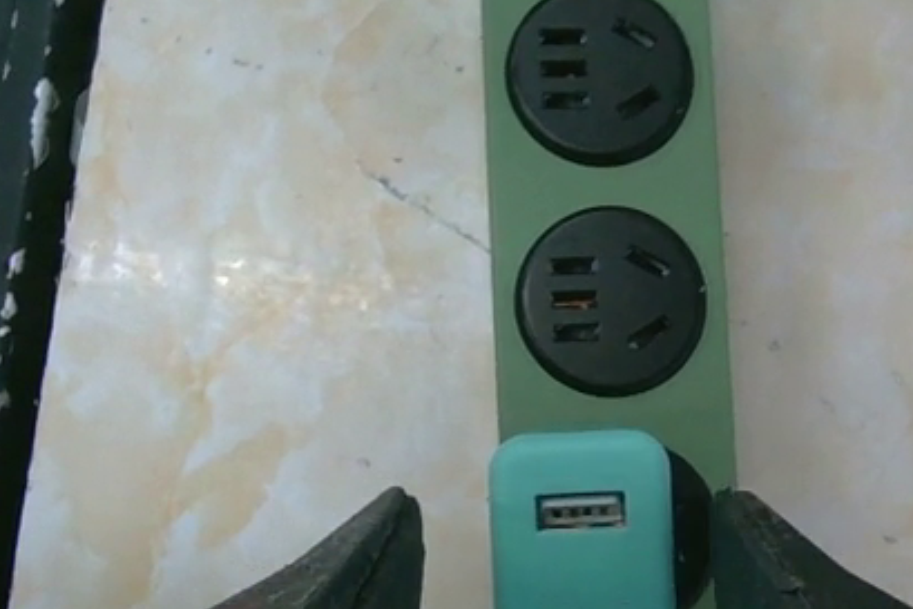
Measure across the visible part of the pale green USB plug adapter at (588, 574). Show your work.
True span ≈ 2.5 cm
Opposite edges: (495, 579), (673, 571)
Apparent span = √((673 − 495)² + (579 − 571)²) = 178 px
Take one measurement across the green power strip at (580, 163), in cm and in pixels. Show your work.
True span ≈ 4.4 cm
Opposite edges: (490, 168), (715, 158)
Apparent span = √((715 − 490)² + (168 − 158)²) = 225 px
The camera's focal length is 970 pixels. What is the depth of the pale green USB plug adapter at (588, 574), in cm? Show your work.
Depth = focal length × true span / apparent span = 970 × 2.5 / 178 = 13.6 cm
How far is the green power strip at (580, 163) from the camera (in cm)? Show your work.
Depth = focal length × true span / apparent span = 970 × 4.4 / 225 = 19.0 cm
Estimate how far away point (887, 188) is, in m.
0.223
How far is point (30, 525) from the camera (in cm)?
20.1
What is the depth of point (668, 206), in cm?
18.9
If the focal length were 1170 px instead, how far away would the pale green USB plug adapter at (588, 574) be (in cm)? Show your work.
Depth = focal length × true span / apparent span = 1170 × 2.5 / 178 = 16.4 cm
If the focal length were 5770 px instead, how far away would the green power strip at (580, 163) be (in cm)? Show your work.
Depth = focal length × true span / apparent span = 5770 × 4.4 / 225 = 112.8 cm
